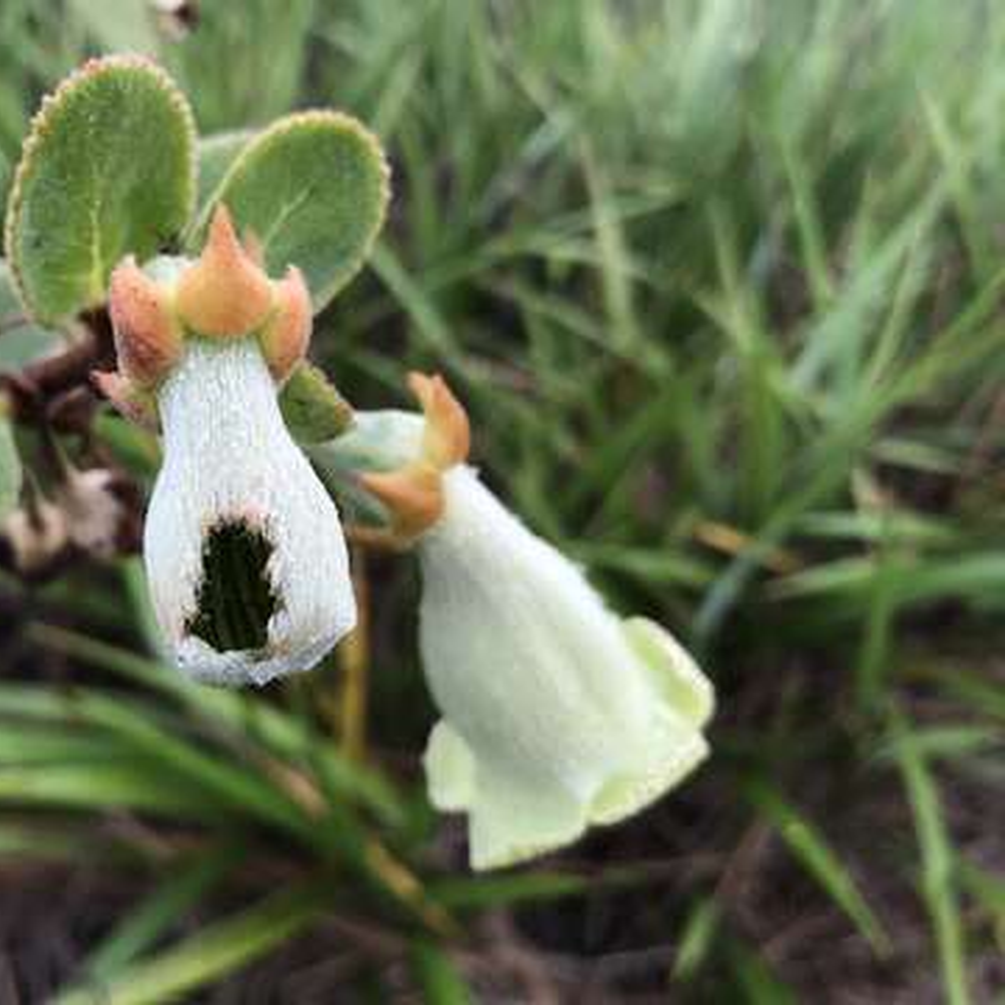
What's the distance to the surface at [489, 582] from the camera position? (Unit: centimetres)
22.1 centimetres.

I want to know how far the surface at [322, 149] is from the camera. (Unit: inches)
8.3 inches.

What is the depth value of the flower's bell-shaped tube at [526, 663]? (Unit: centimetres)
22.3 centimetres.

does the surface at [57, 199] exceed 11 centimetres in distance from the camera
Yes.

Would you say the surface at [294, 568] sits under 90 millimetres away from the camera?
No.

